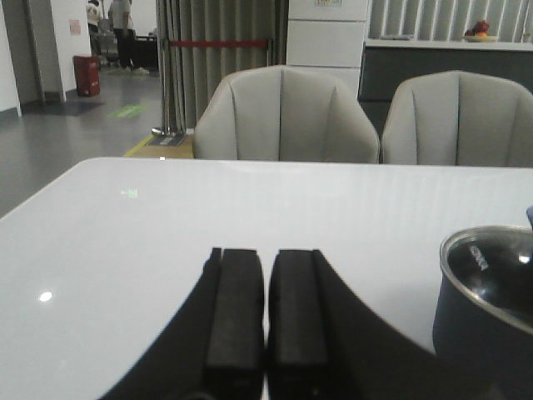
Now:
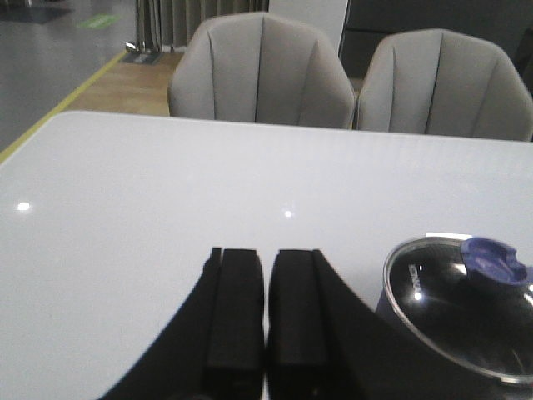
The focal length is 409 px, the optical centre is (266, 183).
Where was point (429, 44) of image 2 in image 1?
[447, 85]
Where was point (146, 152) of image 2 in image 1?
[169, 187]
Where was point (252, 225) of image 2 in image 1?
[283, 244]
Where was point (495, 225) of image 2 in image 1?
out of view
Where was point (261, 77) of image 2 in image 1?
[282, 127]
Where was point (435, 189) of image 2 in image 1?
[479, 208]
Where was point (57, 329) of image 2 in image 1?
[69, 345]
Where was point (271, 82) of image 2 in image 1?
[293, 130]
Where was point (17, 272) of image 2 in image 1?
[30, 292]
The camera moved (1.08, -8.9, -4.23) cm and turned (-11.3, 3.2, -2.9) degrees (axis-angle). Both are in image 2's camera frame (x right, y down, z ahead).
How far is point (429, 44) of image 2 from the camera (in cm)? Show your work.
In image 1: (447, 85)
Lens distortion: small
Without the rotation = (447, 85) rotated by (11.3, -3.2, 2.9) degrees = (438, 7)
Shift in y = 7 - 44 = -37 px
Pixels from centre = 7 - 183 = -176 px
Depth = (focal length · move down - pixels from centre · move ahead) / shift = (409 · (-8.9) - (-176) · (-4.23)) / (-37) = (-3640.1 - 744.48) / (-37) = -4384.58 / (-37) = 118.5 cm
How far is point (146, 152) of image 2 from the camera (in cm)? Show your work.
In image 1: (169, 187)
Lens distortion: small
Without the rotation = (169, 187) rotated by (11.3, -3.2, 2.9) degrees = (144, 99)
Shift in y = 99 - 152 = -53 px
Pixels from centre = 99 - 183 = -84 px
Depth = (focal length · move down - pixels from centre · move ahead) / shift = (409 · (-8.9) - (-84) · (-4.23)) / (-53) = (-3640.1 - 355.32) / (-53) = -3995.42 / (-53) = 75.4 cm
